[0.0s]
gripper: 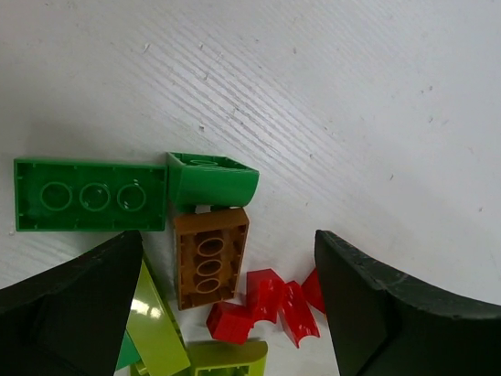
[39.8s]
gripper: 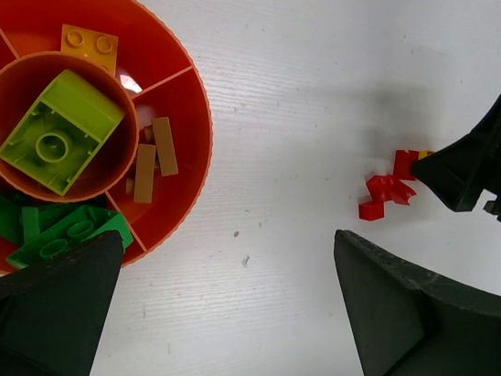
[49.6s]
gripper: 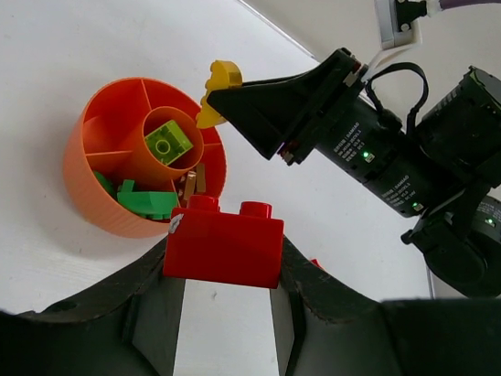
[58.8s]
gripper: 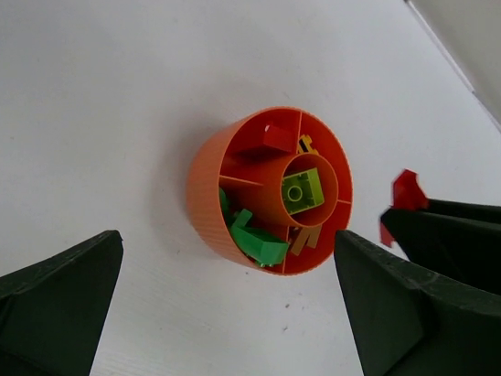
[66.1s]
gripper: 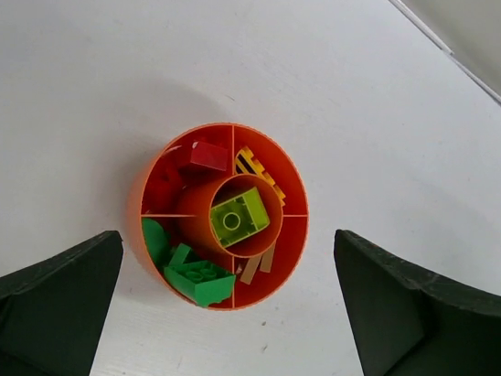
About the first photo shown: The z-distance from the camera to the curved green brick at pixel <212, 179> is 14.0 cm.
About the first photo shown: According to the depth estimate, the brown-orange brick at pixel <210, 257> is 16.5 cm from the camera.
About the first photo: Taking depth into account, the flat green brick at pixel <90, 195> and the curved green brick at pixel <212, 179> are 6.1 cm apart.
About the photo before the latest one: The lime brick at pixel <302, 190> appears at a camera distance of 30.5 cm.
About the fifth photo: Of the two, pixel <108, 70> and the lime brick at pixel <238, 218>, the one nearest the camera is the lime brick at pixel <238, 218>.
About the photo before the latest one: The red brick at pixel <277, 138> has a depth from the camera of 31.2 cm.
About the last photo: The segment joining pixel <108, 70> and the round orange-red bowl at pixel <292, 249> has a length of 23.8 cm.
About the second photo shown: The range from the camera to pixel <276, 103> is 32.3 cm.
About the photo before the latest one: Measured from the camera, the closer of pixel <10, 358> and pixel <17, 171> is pixel <10, 358>.
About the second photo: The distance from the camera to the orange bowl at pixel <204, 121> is 20.3 cm.
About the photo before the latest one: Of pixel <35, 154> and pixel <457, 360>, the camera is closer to pixel <457, 360>.
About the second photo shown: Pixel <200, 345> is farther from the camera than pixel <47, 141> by 16.7 cm.
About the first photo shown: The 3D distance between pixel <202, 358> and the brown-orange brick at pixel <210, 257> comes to 6.5 cm.
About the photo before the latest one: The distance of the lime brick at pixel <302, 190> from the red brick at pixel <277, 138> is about 4.9 cm.
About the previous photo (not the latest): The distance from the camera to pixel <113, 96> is 33.2 cm.
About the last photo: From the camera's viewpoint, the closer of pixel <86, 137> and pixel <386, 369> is pixel <386, 369>.
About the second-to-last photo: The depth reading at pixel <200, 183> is 30.7 cm.
